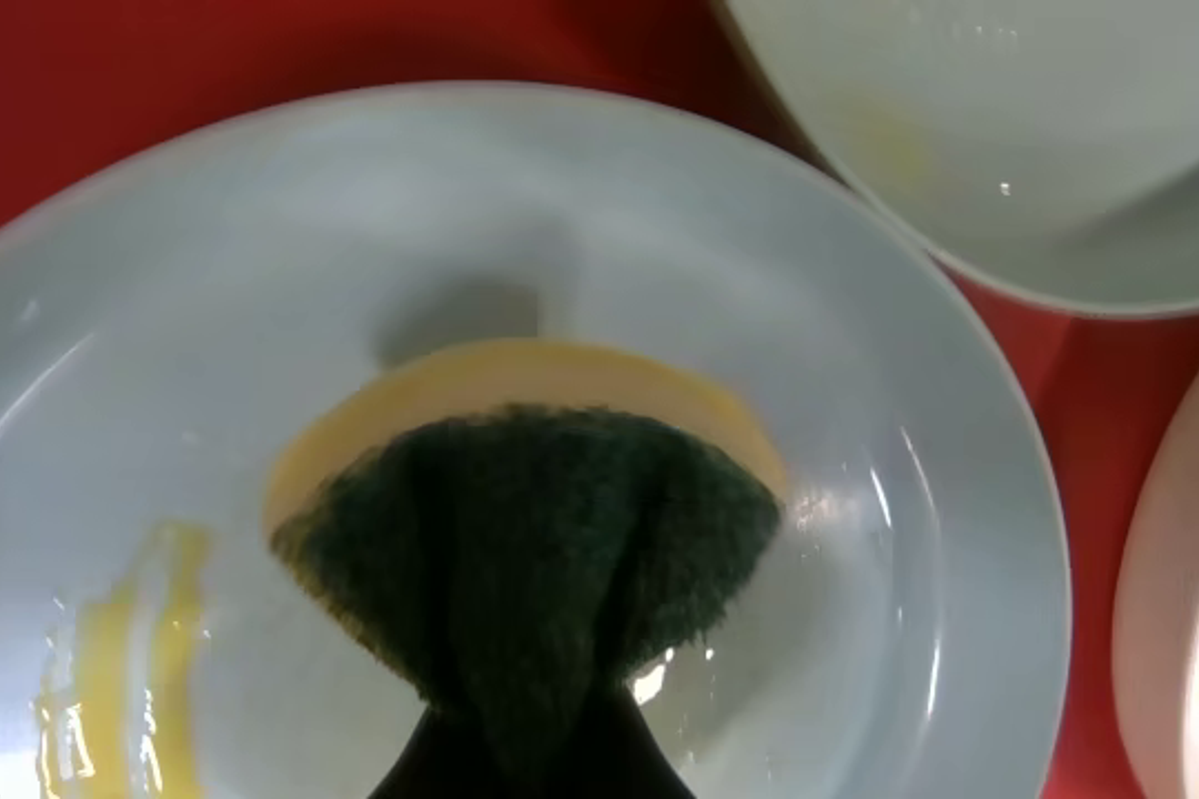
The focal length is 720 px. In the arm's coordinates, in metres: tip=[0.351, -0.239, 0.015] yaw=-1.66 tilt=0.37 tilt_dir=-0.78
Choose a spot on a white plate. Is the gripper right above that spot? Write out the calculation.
White plate: pixel (72, 402)
Spot straight below the gripper: (501, 588)
Gap right in the image ≈ -0.059 m
Gap up in the image ≈ 0.032 m
Image right, in the arm's axes = (cos(yaw), sin(yaw)) = (cos(-1.66), sin(-1.66)) = (-0.089, -0.996)
Image up, in the arm's axes = (-sin(yaw), cos(yaw)) = (0.996, -0.089)
Move = gap right × image right + gap up × image up = -0.059 × (-0.089, -0.996) + 0.032 × (0.996, -0.089) = (0.037, 0.056) m
Goal = tip + move = (0.351, -0.239) + (0.037, 0.056) = (0.388, -0.183) m
Distance to move = √(0.037² + 0.056²) = 0.067 m
Lined up (within 0.02 m)? 0.067 ≥ 0.02, so no
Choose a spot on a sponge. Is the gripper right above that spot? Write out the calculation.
Sponge: pixel (520, 531)
Spot straight below the gripper: (501, 588)
Gap right in the image ≈ -0.003 m
Gap up in the image ≈ 0.021 m
Image right, in the arm's axes = (cos(yaw), sin(yaw)) = (cos(-1.66), sin(-1.66)) = (-0.089, -0.996)
Image up, in the arm's axes = (-sin(yaw), cos(yaw)) = (0.996, -0.089)
Move = gap right × image right + gap up × image up = -0.003 × (-0.089, -0.996) + 0.021 × (0.996, -0.089) = (0.021, 0.001) m
Goal = tip + move = (0.351, -0.239) + (0.021, 0.001) = (0.372, -0.238) m
Distance to move = √(0.021² + 0.001²) = 0.021 m
Lined up (within 0.02 m)? 0.021 ≥ 0.02, so no
